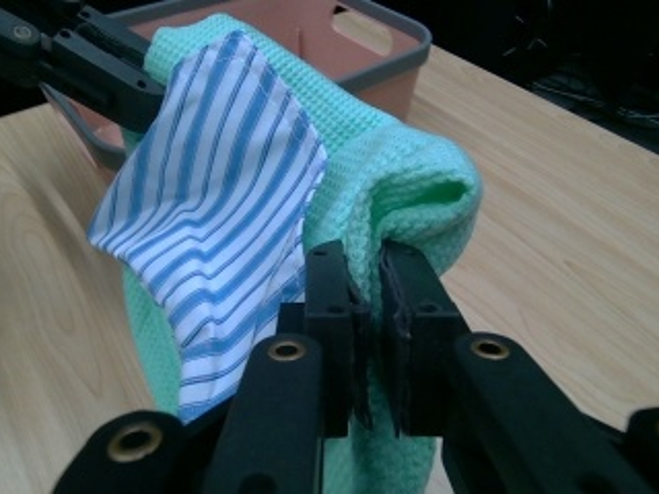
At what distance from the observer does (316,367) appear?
2.54 inches

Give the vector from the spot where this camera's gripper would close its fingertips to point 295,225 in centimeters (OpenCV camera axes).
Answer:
(-1.6, -1.2, 0.1)

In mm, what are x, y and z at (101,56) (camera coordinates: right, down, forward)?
(-76, -64, 148)

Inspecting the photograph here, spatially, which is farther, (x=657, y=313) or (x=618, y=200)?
(x=618, y=200)

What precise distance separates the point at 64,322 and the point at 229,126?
0.206m

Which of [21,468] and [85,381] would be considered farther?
[85,381]

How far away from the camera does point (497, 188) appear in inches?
14.58

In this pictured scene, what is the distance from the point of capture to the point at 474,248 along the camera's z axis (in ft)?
1.068

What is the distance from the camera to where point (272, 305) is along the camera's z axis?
0.101 meters

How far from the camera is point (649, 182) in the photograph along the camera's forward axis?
384 millimetres

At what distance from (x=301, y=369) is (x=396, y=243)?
0.044 metres

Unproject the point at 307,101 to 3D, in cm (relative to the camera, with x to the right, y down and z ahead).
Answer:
(-0.7, -4.5, 14.0)

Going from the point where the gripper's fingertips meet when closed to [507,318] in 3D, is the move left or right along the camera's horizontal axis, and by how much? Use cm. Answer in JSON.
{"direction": "right", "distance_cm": 10.6}

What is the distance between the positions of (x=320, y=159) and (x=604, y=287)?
0.886ft

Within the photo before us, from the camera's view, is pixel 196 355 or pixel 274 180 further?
pixel 274 180

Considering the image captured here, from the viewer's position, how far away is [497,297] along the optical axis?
29.7 centimetres

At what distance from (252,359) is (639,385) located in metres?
0.278

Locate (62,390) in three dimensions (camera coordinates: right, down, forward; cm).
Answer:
(-14.7, 7.9, 24.3)

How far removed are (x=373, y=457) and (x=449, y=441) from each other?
0.068 feet

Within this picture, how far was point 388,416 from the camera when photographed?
88 millimetres

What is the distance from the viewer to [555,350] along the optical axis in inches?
10.68

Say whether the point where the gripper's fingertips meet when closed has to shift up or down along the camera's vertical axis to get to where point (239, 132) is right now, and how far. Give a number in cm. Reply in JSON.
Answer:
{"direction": "up", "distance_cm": 4.1}

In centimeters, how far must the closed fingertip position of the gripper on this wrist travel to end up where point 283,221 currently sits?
2.5

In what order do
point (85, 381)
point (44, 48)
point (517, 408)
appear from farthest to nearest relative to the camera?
point (85, 381) > point (44, 48) > point (517, 408)

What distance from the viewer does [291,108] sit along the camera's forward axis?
130 millimetres

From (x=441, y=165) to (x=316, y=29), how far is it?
1.349 feet

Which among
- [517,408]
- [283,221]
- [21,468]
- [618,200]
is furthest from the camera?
[618,200]
